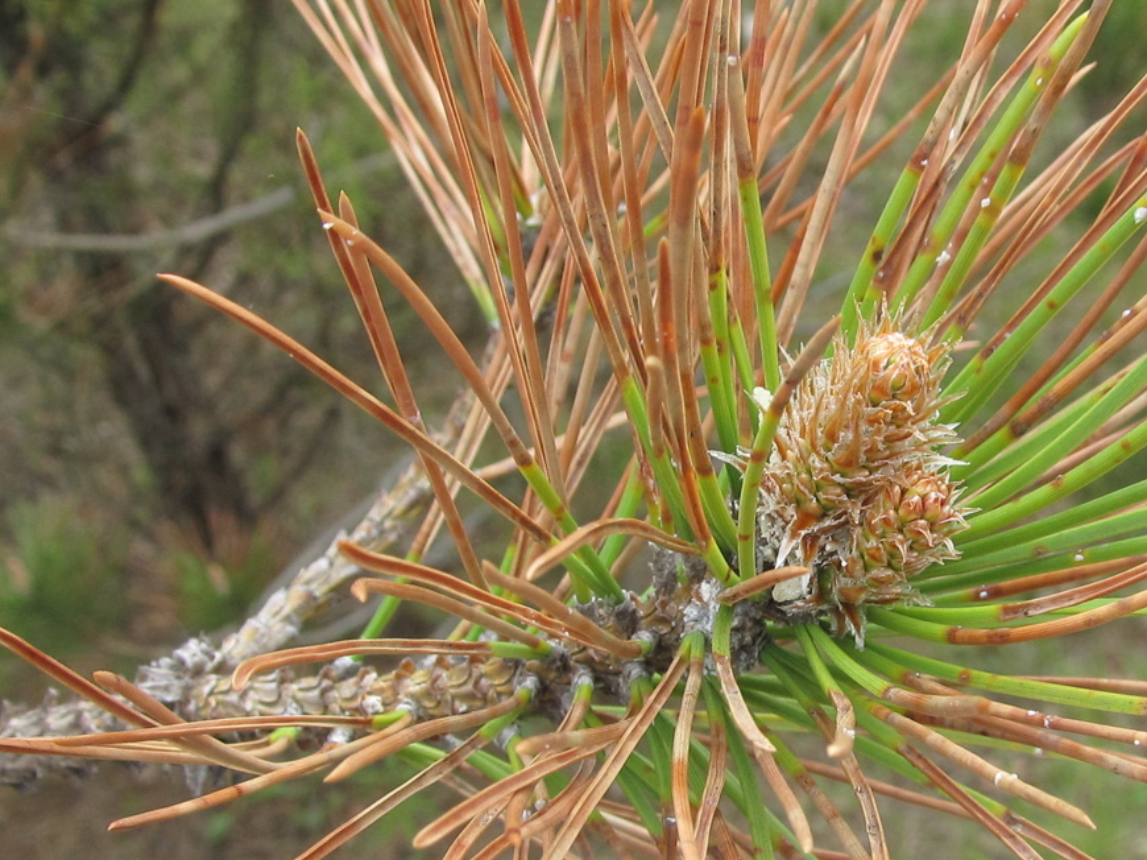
**For a two-finger grasp, how wide is the brown pollen cone? Give it in metres. Just the number.**
0.019

**If I'm looking through this camera, how far away is the brown pollen cone? Give it in metres. Just the number.**
0.142

**Check the length of the brown pollen cone. Give it in metres. Just the number.**
0.032

